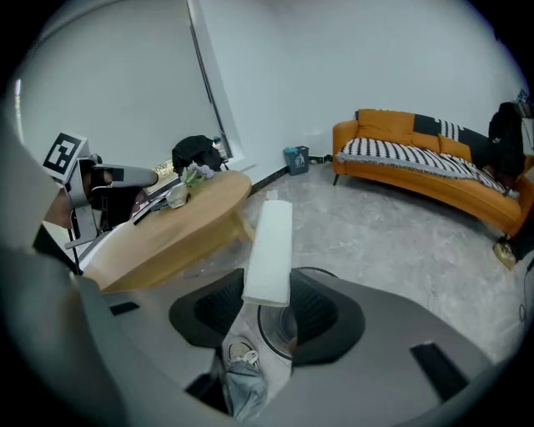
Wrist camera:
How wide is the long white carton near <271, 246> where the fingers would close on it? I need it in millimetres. ~33 millimetres.
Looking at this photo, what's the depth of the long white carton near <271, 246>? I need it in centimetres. ~10.2 centimetres.
